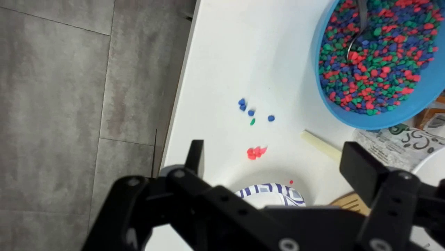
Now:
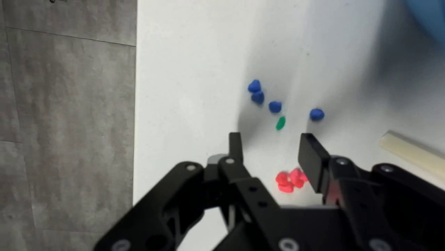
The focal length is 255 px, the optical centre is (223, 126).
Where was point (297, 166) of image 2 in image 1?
[259, 145]
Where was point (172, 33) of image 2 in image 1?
[204, 72]
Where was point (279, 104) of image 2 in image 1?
[253, 111]
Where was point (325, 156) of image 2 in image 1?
on the gripper
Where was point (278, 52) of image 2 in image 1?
[255, 86]
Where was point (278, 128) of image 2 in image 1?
[251, 124]
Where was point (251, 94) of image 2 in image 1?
[239, 105]
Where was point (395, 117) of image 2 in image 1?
[308, 122]
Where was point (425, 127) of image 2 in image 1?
[322, 128]
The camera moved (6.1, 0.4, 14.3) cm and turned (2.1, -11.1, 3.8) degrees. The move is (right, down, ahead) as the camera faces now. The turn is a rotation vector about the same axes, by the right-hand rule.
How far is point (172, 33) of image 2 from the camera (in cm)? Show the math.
In image 1: (204, 72)
Lens distortion: small
Without the rotation = (204, 72) rotated by (-2.1, 11.1, -3.8) degrees = (250, 81)
Parallax in x = 250 − 172 = 78 px
Pixels from centre = 250 − 223 = 27 px
Depth = (focal length × move right − pixels from centre × move ahead) ÷ parallax = (255 × 6.1 − 27 × 14.3) ÷ 78 = (1555.5 − 386.1) ÷ 78 = 1169.4 ÷ 78 = 15.0 cm
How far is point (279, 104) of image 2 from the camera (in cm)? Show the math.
In image 1: (253, 111)
Lens distortion: small
Without the rotation = (253, 111) rotated by (-2.1, 11.1, -3.8) degrees = (304, 116)
Parallax in x = 304 − 279 = 25 px
Pixels from centre = 304 − 223 = 81 px
Depth = (focal length × move right − pixels from centre × move ahead) ÷ parallax = (255 × 6.1 − 81 × 14.3) ÷ 25 = (1555.5 − 1158.3) ÷ 25 = 397.2 ÷ 25 = 15.9 cm
